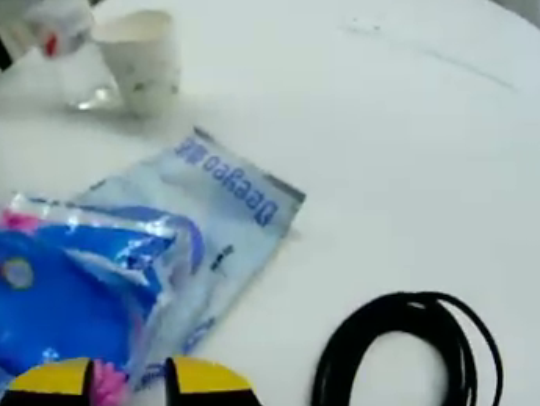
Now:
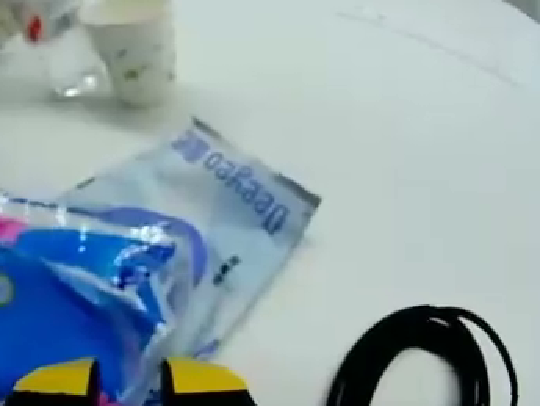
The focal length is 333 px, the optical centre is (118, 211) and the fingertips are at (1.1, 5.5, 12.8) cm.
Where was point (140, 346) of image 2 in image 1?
[144, 320]
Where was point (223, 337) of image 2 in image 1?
[218, 316]
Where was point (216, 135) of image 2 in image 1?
[214, 142]
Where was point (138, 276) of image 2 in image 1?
[143, 263]
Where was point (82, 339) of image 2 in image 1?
[93, 315]
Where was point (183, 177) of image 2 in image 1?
[184, 179]
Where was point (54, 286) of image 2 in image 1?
[69, 269]
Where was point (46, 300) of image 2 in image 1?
[61, 282]
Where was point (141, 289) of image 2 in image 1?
[146, 271]
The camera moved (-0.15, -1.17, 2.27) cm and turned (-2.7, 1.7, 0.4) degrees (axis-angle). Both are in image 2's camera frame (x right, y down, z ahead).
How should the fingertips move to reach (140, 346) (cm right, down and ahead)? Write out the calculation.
Match in image 1: (144, 320)
Lens distortion: too large to triangulate
Estimated depth: about 12.7 cm
Right of the camera: about 0.9 cm
Down from the camera: about 5.5 cm
Offset = (right, down, depth) - fingertips = (0.9, 5.5, 12.7) - (1.1, 5.5, 12.8) = (-0.2, 0.0, -0.1) cm
Is that point where the fingertips would close? yes
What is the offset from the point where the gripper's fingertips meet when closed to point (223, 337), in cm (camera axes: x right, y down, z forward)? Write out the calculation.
Match in image 1: (218, 316)
Lens distortion: too large to triangulate
Estimated depth: about 14.0 cm
Right of the camera: about 4.8 cm
Down from the camera: about 5.8 cm
Offset = (right, down, depth) - fingertips = (4.8, 5.8, 14.0) - (1.1, 5.5, 12.8) = (3.7, 0.3, 1.2) cm
Is that point where the fingertips would close? maybe
